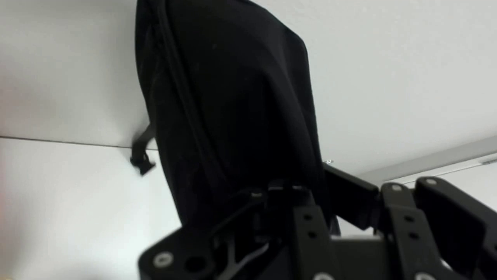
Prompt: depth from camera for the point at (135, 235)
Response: Approximately 66.1 centimeters.

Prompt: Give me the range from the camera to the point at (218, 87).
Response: Approximately 14.0 centimeters.

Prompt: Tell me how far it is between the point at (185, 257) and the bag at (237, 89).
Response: Approximately 8.0 centimeters.

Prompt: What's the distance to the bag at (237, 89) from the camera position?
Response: Approximately 13.8 centimeters.

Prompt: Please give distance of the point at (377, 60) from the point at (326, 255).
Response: Approximately 56.4 centimeters.

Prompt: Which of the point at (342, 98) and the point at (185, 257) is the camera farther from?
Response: The point at (342, 98).

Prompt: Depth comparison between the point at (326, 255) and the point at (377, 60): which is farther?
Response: The point at (377, 60).

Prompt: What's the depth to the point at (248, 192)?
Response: Approximately 11.9 centimeters.

